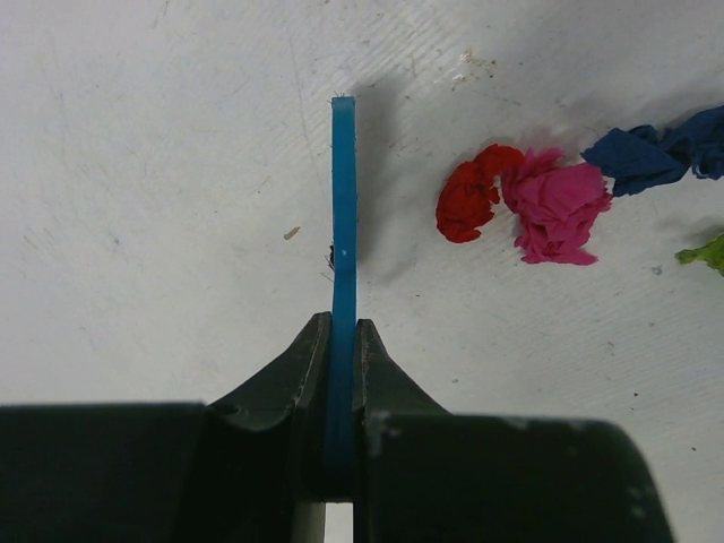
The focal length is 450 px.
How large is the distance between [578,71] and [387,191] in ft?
0.317

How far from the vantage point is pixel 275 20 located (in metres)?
0.199

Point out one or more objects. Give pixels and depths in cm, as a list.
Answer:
- brush (343, 192): 13.7 cm

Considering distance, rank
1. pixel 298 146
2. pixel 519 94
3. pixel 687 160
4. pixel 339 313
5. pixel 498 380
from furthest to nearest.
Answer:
1. pixel 498 380
2. pixel 298 146
3. pixel 519 94
4. pixel 687 160
5. pixel 339 313

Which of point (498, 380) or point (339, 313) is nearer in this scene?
point (339, 313)

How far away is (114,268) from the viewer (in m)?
0.298

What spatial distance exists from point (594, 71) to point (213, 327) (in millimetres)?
258

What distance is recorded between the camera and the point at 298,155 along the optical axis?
0.227 metres

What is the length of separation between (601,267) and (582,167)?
2.53 inches

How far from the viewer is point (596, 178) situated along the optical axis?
172 millimetres

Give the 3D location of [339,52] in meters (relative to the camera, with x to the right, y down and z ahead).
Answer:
(-0.009, -0.101, 0.199)

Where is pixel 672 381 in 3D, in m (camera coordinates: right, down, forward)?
(0.167, 0.056, 0.235)

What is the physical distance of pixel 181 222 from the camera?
265 mm

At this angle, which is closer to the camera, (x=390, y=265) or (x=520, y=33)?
(x=520, y=33)

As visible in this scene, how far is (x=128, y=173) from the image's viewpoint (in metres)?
0.259

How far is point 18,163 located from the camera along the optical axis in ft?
0.903

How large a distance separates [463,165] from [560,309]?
0.093 meters

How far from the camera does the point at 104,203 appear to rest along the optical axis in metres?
0.273
